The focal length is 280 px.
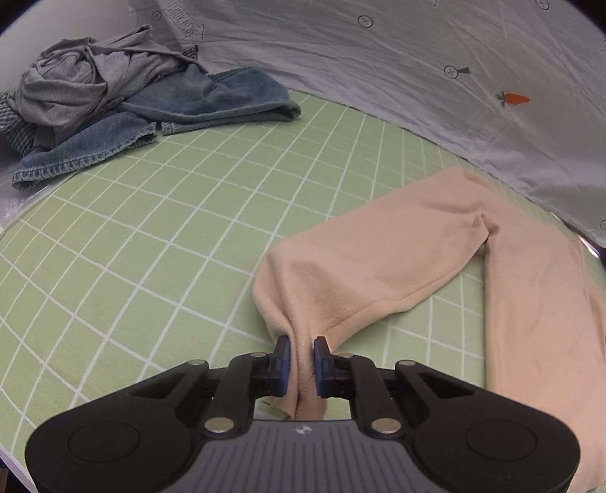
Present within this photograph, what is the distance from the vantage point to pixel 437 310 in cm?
23.4

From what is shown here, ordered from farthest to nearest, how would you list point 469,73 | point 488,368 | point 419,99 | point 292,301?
1. point 419,99
2. point 469,73
3. point 488,368
4. point 292,301

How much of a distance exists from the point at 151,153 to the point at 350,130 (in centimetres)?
30.1

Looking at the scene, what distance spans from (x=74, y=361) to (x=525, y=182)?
78.5 cm

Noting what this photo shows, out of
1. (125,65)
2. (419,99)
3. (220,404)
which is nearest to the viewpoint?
(220,404)

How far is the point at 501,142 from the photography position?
1.470ft

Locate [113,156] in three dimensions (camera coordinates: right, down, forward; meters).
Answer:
(-0.236, -0.144, 0.271)

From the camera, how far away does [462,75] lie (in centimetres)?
38.0

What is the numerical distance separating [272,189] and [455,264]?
8.08 inches

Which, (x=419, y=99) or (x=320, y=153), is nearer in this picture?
(x=320, y=153)

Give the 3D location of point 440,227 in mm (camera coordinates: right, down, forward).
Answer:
(154, -50, 287)

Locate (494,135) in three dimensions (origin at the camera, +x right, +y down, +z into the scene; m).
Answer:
(0.409, -0.291, 0.444)

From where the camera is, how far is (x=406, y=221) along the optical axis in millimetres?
278

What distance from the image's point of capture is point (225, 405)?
67 mm

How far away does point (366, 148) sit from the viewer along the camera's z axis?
1.248ft

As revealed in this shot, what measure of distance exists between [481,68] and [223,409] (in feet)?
2.055

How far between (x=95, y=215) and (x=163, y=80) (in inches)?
11.27

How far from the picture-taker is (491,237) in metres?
0.298

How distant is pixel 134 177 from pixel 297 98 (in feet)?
1.143

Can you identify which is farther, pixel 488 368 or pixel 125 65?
pixel 125 65

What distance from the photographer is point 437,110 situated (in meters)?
0.461

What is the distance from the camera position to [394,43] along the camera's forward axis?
1.281 feet

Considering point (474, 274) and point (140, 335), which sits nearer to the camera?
point (140, 335)
